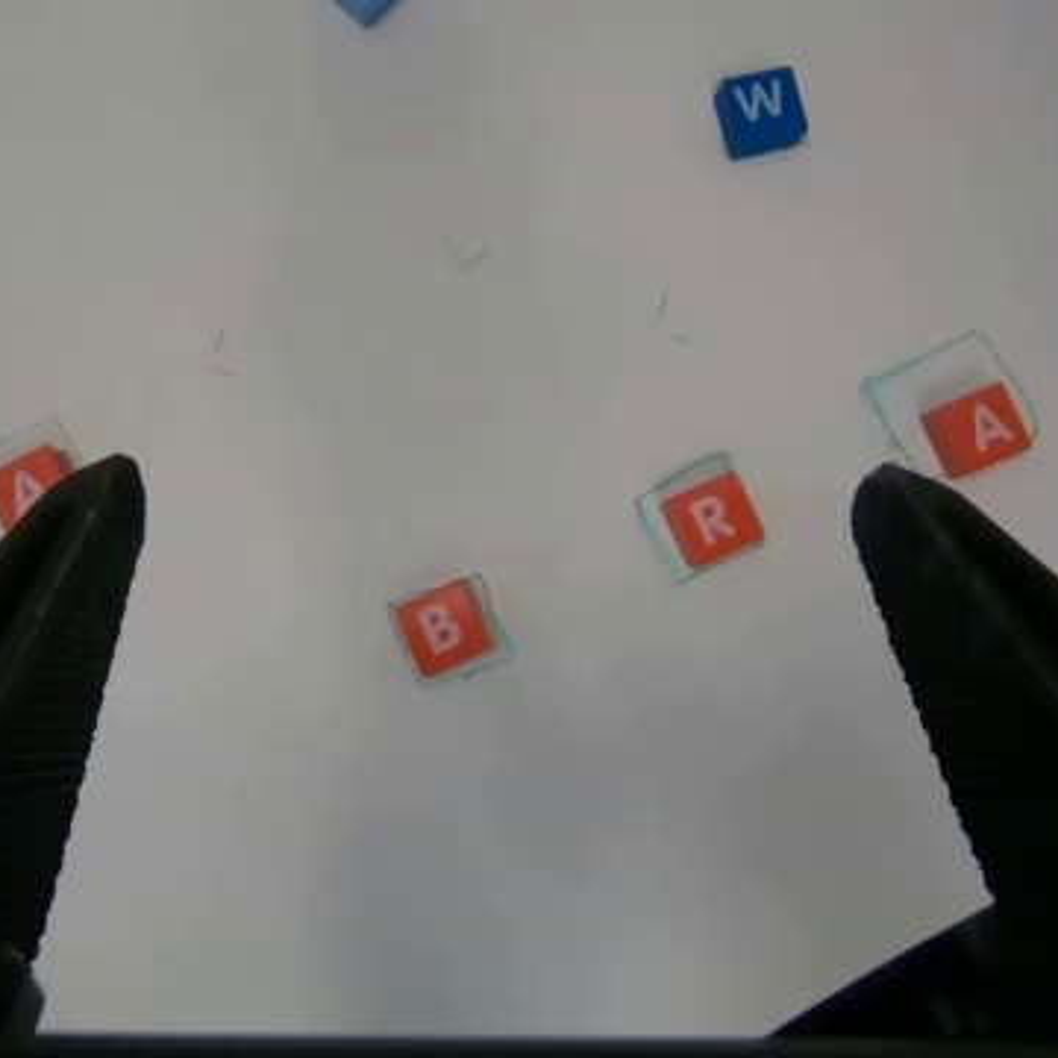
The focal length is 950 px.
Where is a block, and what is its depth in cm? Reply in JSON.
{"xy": [759, 98], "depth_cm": 39.0}
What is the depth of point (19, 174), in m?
0.402
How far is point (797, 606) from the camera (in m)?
0.383
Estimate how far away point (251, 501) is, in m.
0.387
